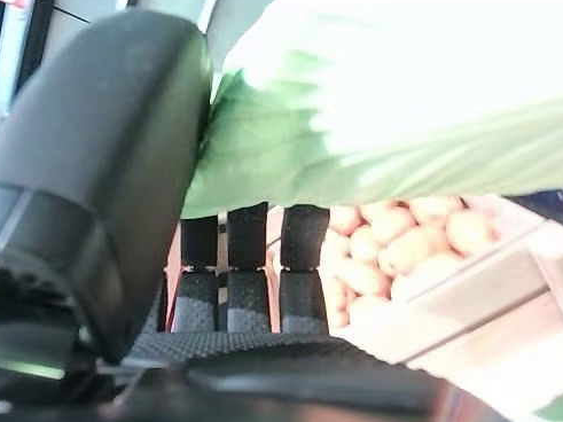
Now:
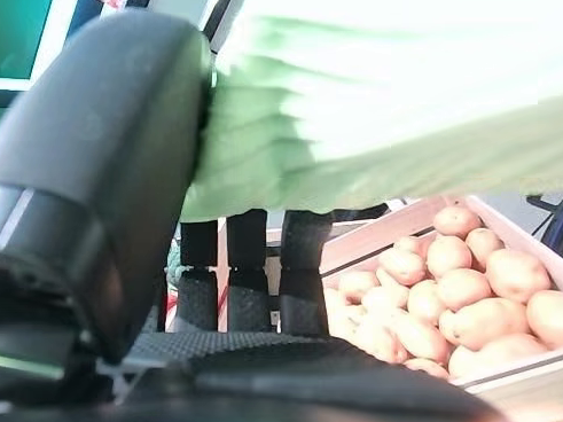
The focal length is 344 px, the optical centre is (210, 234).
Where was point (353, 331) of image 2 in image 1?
hidden
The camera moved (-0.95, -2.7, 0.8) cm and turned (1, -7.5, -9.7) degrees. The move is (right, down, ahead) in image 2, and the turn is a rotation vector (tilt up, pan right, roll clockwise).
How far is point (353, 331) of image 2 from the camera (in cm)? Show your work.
Same point in image 1: hidden, so can't triangulate
Depth by eye ≈ 58.5 cm
